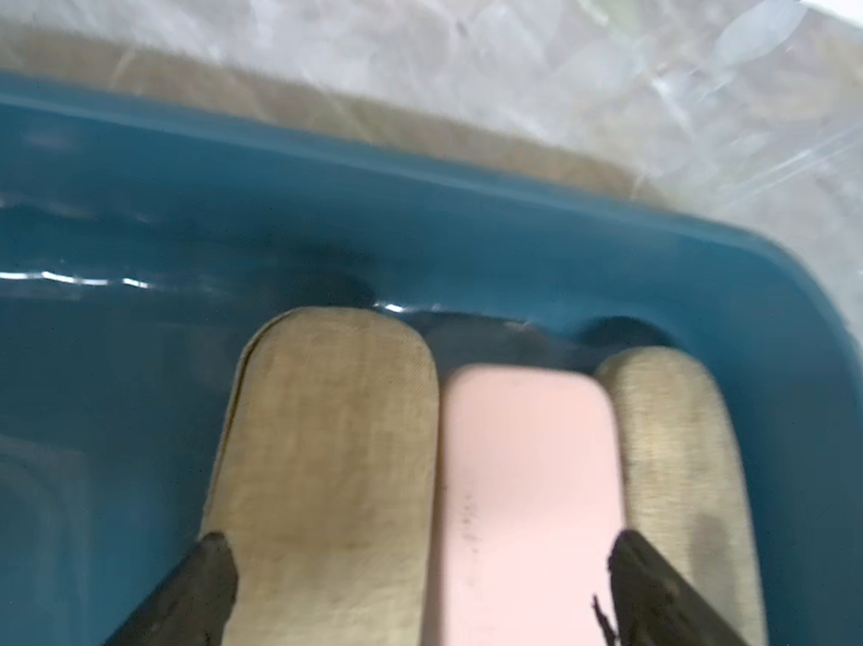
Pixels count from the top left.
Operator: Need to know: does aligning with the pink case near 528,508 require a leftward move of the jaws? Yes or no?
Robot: No
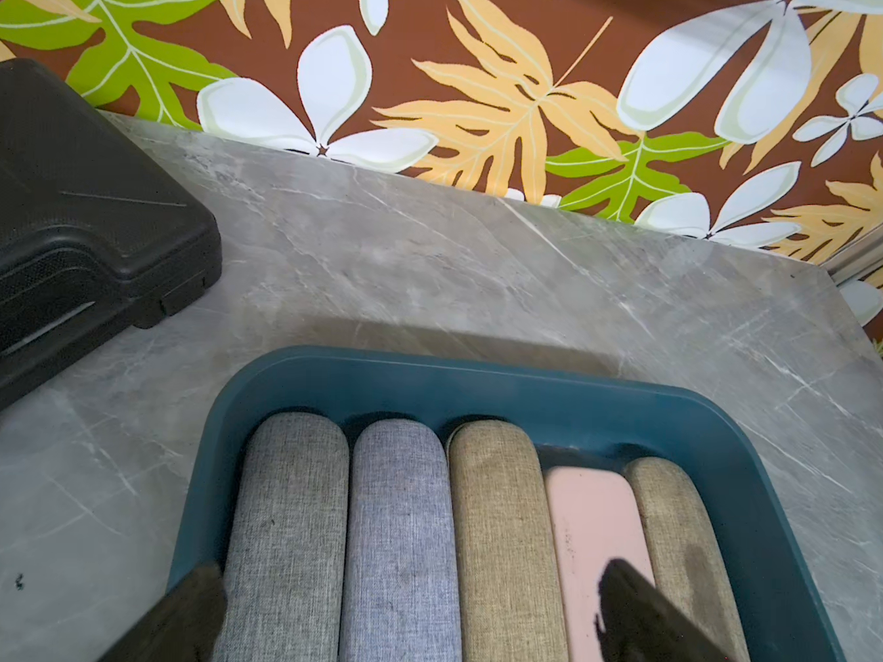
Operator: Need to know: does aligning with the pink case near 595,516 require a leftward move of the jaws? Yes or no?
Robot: No
